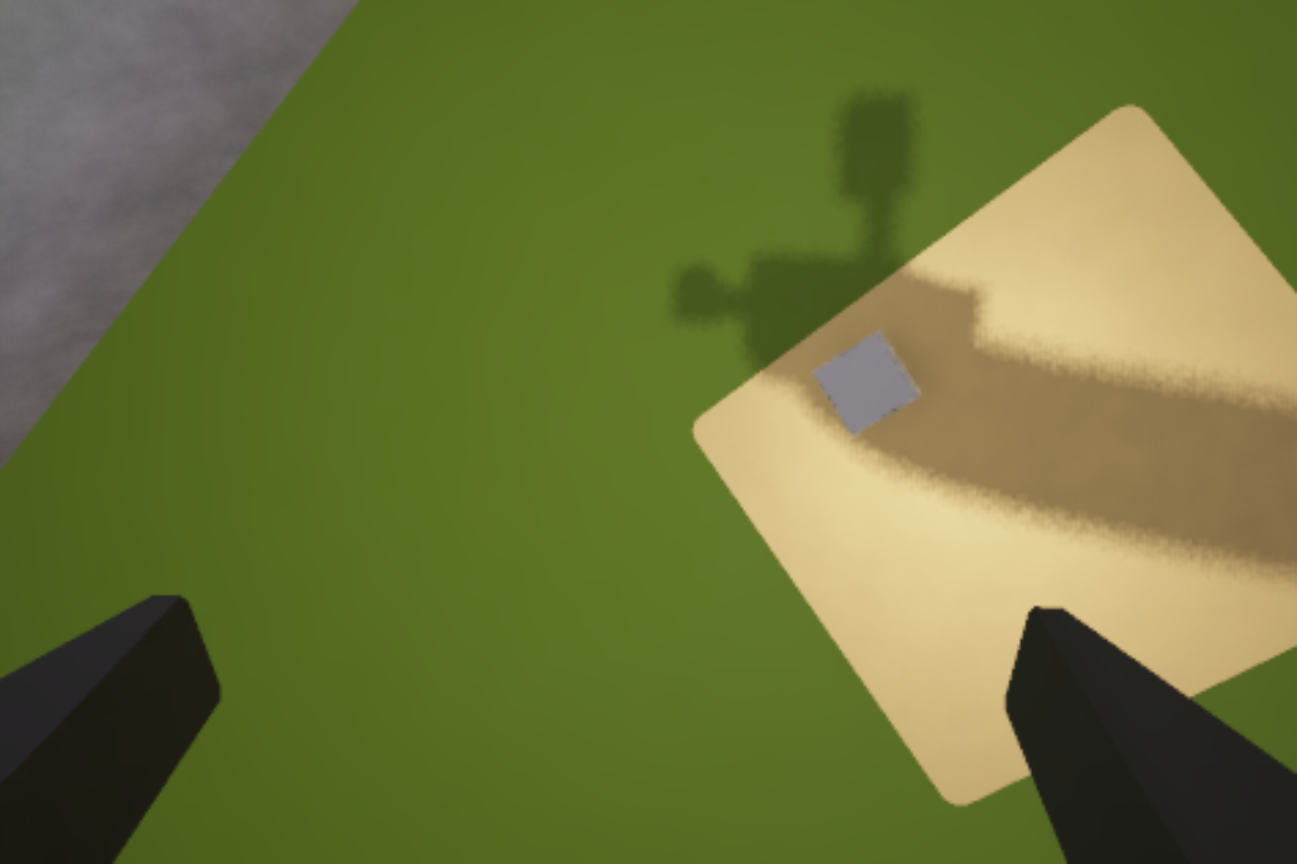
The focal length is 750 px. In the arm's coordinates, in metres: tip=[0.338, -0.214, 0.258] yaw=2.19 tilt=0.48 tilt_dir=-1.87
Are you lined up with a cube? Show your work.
Cube: pixel (867, 382)
Where the gripper would land: (856, 405)
Error right in the image ≈ 0.005 m
Error up in the image ≈ 0.012 m
Image right, in the arm's axes = (cos(yaw), sin(yaw)) = (cos(2.19), sin(2.19)) = (-0.580, 0.814)
Image up, in the arm's axes = (-sin(yaw), cos(yaw)) = (-0.814, -0.580)
Move = error right × image right + error up × image up = 0.005 × (-0.580, 0.814) + 0.012 × (-0.814, -0.580) = (-0.013, -0.003) m
New position = tip + move = (0.338, -0.214) + (-0.013, -0.003) = (0.325, -0.217) m
Length of the move = √((-0.013)² + (-0.003)²) = 0.013 m
Lined up (within 0.02 m)? 0.013 < 0.02, so yes
